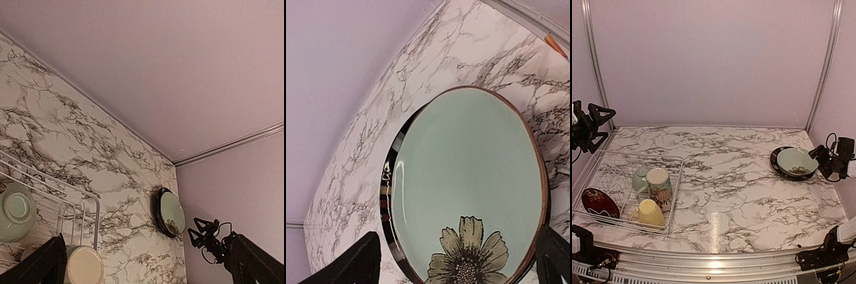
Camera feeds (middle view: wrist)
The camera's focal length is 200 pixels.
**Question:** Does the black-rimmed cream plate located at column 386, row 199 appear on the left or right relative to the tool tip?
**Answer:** left

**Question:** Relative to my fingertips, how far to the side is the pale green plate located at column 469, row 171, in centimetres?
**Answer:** right 1.4 centimetres

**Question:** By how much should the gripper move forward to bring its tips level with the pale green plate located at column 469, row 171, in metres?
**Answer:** 0.104 metres

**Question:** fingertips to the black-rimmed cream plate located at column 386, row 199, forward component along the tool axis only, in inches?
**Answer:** 5.4 inches

